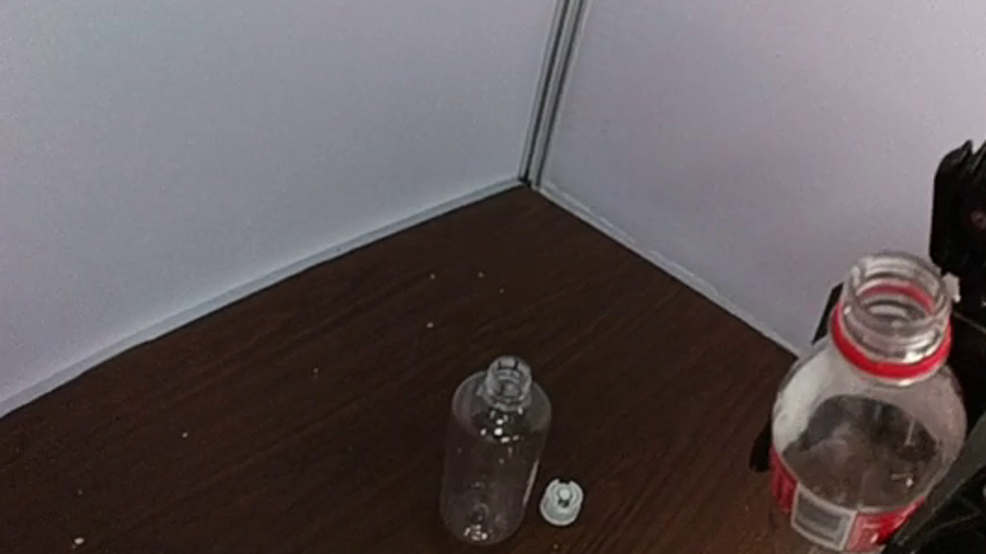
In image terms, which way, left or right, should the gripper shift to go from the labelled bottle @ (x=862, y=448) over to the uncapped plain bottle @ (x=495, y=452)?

left

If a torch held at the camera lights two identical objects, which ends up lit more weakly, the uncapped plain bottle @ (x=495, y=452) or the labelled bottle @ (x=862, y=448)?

the uncapped plain bottle

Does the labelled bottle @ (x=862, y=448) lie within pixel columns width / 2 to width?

yes

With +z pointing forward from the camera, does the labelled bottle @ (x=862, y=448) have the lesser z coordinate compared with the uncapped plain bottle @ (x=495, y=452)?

yes

